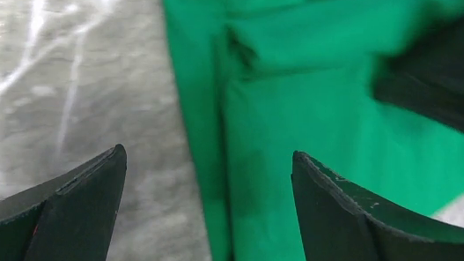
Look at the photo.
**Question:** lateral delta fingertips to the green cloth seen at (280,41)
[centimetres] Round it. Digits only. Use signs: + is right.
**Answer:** 4

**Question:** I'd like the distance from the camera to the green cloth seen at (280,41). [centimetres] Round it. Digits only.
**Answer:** 19

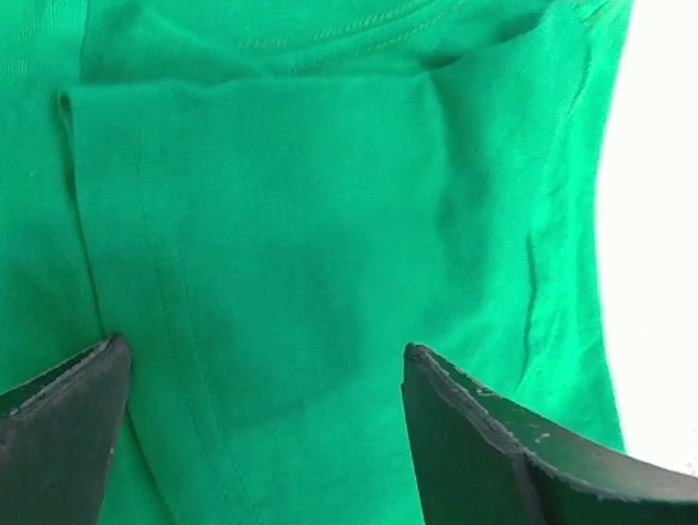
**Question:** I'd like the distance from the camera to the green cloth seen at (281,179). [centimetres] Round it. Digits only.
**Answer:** 17

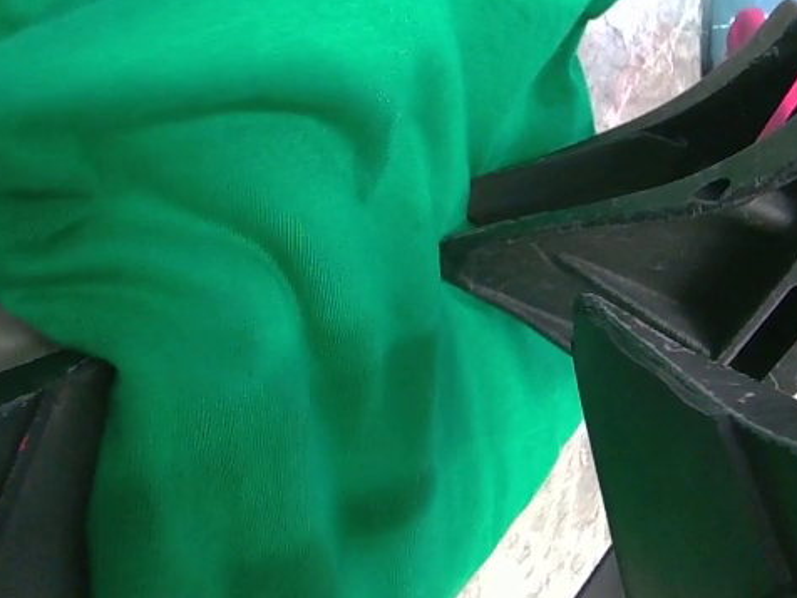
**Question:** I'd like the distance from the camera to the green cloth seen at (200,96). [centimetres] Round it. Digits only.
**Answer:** 11

